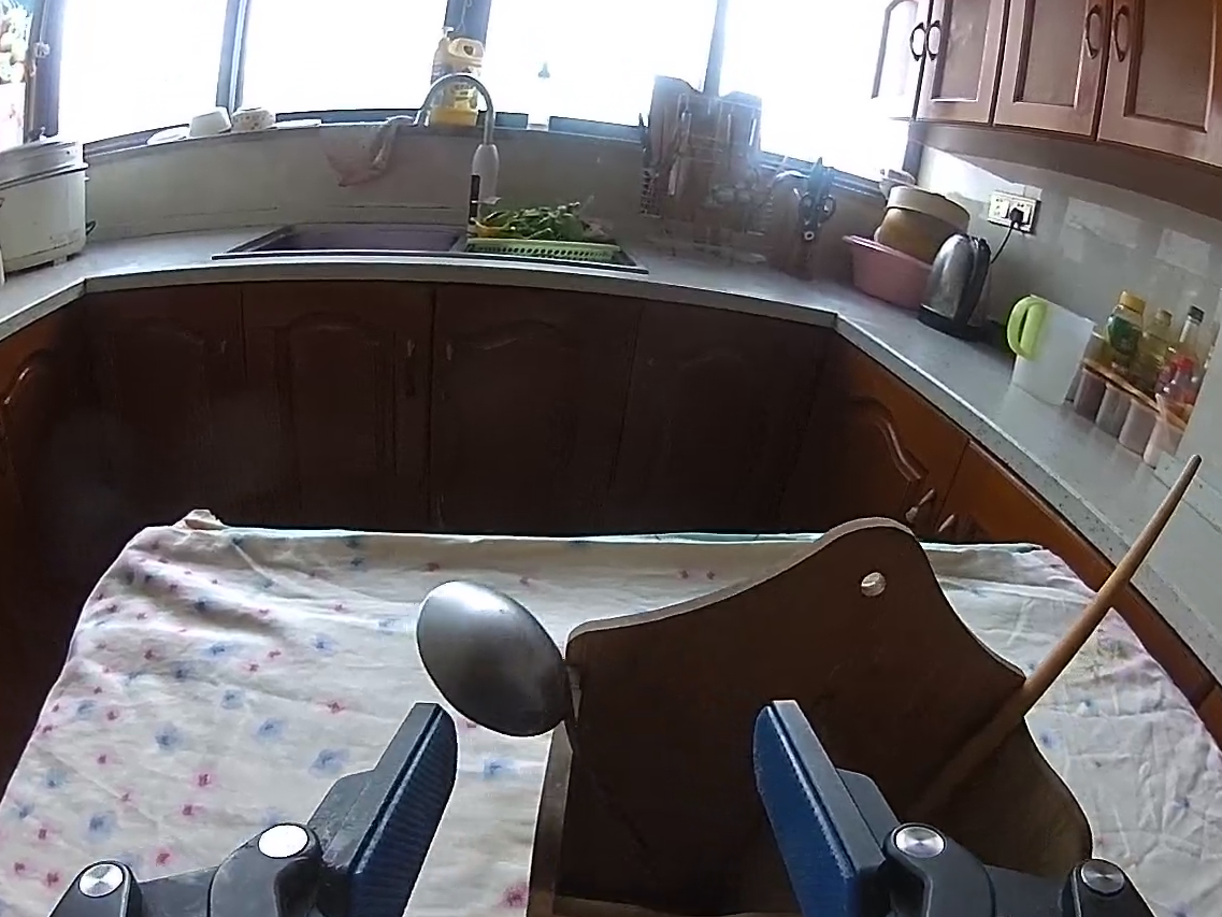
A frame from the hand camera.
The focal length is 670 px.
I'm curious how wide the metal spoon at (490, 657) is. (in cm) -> The physical width of the metal spoon at (490, 657) comes out to 2.4 centimeters.
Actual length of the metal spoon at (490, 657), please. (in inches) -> Tip to tip, the metal spoon at (490, 657) measures about 1.4 inches.
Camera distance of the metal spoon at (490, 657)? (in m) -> From the viewpoint of this photo, the metal spoon at (490, 657) is 0.121 meters away.
